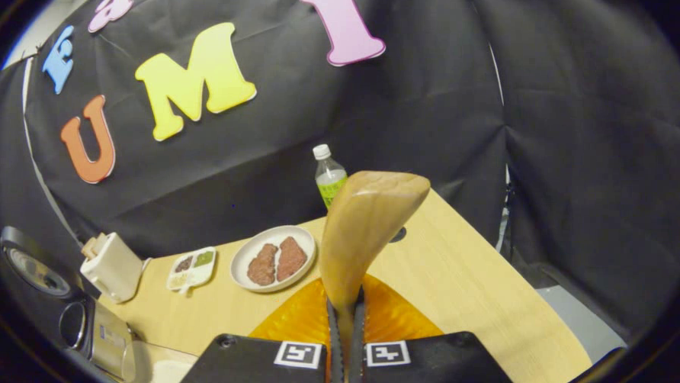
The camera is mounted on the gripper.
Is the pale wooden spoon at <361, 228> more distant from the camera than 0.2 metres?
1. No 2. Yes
1
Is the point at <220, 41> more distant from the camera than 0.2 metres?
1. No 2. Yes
2
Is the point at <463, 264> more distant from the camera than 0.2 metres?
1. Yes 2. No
1
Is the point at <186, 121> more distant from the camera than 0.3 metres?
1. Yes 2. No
1
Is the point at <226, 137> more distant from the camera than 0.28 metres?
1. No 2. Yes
2
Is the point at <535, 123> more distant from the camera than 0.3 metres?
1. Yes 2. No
1
